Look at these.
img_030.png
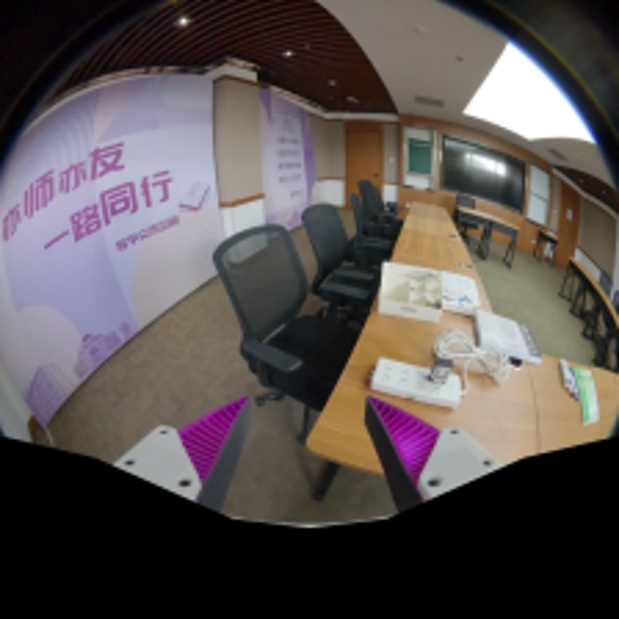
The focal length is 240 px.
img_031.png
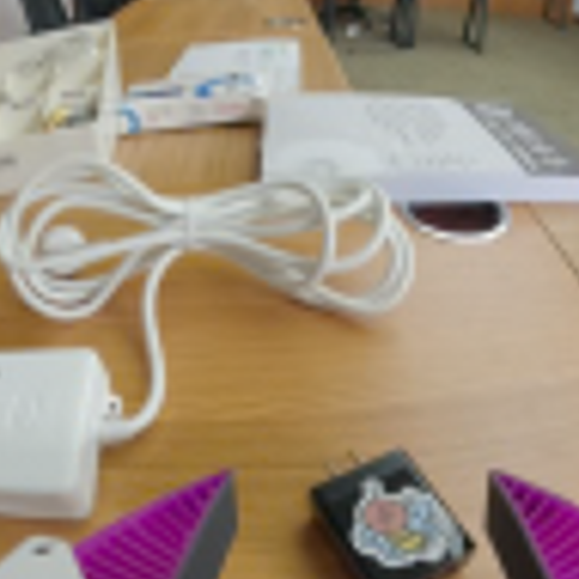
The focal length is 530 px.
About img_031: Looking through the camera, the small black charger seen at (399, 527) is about 0.2 m away.
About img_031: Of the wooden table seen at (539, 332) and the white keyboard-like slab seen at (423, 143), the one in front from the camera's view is the wooden table.
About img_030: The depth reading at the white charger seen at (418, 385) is 0.5 m.
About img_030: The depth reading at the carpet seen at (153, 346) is 1.7 m.
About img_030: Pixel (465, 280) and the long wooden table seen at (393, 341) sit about 0.6 m from each other.
